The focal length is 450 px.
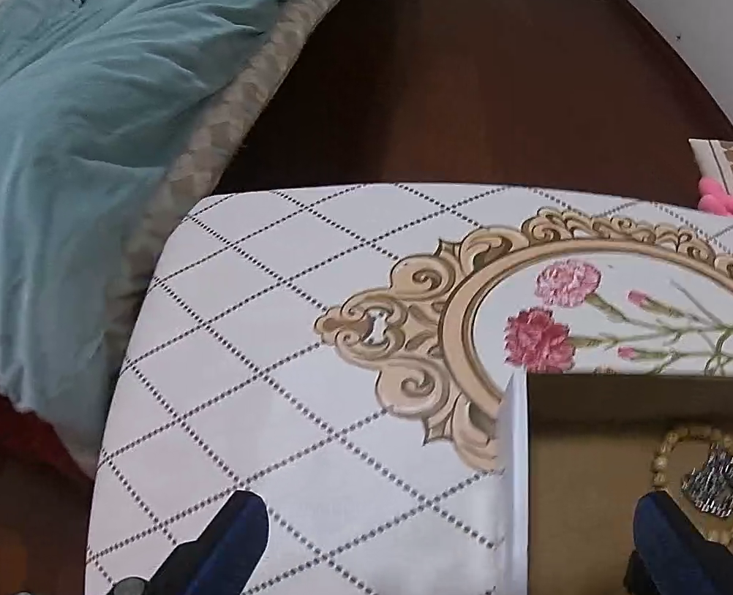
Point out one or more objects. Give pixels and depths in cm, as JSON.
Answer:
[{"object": "box", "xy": [513, 511], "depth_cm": 14.6}]

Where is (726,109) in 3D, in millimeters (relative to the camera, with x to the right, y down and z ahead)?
(1026, -632, 946)

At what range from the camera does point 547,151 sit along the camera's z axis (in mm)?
1007

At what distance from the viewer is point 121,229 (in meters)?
0.315

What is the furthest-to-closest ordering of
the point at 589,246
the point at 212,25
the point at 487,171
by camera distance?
the point at 487,171 > the point at 212,25 > the point at 589,246

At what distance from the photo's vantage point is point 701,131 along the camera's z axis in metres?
1.035

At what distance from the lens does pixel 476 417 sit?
236mm

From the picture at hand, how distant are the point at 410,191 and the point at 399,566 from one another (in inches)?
10.15

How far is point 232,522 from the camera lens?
9.4 centimetres

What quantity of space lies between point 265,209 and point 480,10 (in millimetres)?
1737

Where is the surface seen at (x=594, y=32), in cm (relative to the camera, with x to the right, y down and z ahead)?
(83.6, -111.6, 141.3)

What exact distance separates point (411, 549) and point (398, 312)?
0.141 m

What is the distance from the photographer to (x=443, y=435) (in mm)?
234

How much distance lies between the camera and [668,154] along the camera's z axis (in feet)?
3.218

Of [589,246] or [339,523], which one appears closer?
[339,523]

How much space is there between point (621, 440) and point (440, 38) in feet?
5.180

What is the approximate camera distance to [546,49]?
132.3 cm
